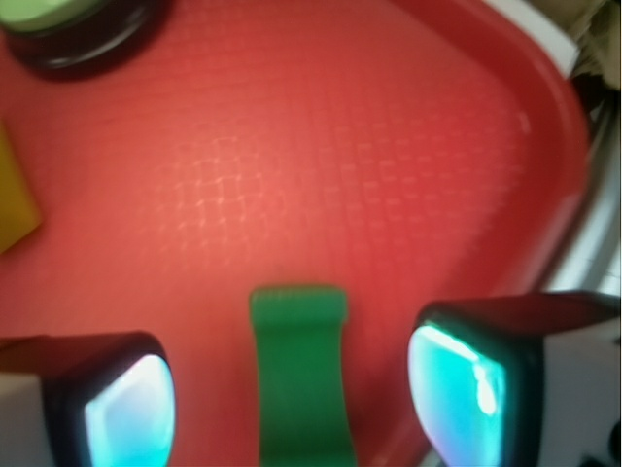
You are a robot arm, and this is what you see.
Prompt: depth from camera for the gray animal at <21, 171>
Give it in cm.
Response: no gray animal in this image

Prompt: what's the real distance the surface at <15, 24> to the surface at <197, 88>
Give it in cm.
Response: about 7.9 cm

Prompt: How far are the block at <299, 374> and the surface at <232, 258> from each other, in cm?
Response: about 5.1 cm

